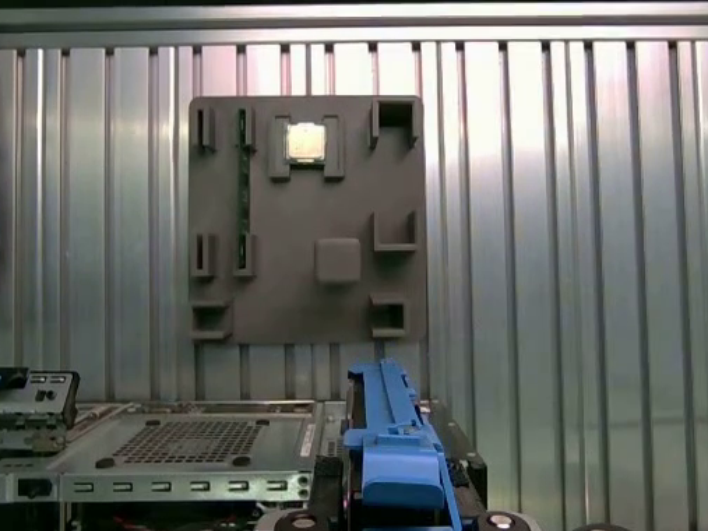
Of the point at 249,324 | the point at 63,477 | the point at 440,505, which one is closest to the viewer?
the point at 440,505

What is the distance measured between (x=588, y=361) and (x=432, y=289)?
0.506 ft

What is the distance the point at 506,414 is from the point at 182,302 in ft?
0.99

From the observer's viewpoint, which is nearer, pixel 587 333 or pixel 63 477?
pixel 63 477

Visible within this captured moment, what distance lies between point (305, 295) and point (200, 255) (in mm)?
96

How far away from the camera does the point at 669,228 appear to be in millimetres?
496

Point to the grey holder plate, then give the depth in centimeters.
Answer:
(312, 221), 48.2 centimeters

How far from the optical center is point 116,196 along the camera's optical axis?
19.26 inches

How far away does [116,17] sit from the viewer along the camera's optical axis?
1.601 feet

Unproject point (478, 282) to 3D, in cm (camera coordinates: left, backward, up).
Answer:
(-11.1, -49.3, -1.5)

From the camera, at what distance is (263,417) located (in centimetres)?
43.1

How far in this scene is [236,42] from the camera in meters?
0.49

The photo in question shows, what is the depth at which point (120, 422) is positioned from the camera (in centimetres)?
41.9

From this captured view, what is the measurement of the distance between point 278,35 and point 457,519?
0.46 meters

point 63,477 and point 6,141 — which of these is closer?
point 63,477

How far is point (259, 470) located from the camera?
0.32 metres

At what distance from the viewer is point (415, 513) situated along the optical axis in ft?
0.40

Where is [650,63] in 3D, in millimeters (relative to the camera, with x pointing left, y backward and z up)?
(-274, -498, 186)
